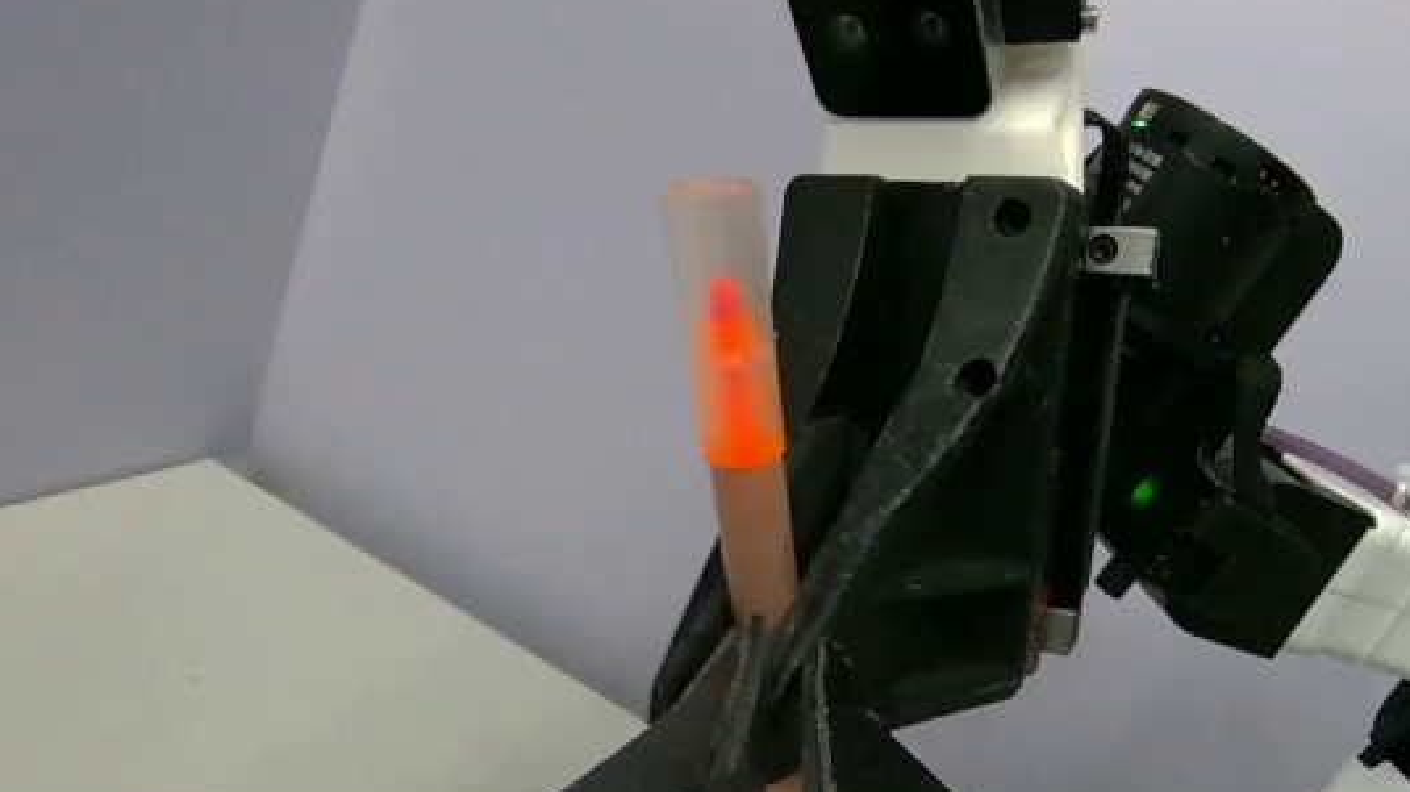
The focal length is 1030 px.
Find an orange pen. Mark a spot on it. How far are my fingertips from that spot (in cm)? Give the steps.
Where the fingertips would meet: at (792, 661), depth ≈ 14.9 cm
Orange pen: at (716, 217), depth ≈ 12.8 cm
Forward = object depth - fingertip depth = 12.8 - 14.9 = -2.1 cm
Right of the fingertips ≈ -0.9 cm
Down from the fingertips ≈ -5.8 cm
Total distance = √(forward² + right² + down²) = √((-2.1)² + (-0.9)² + (-5.8)²) = 6.2 cm
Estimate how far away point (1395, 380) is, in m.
0.646
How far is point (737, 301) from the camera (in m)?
0.133
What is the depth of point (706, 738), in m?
0.102
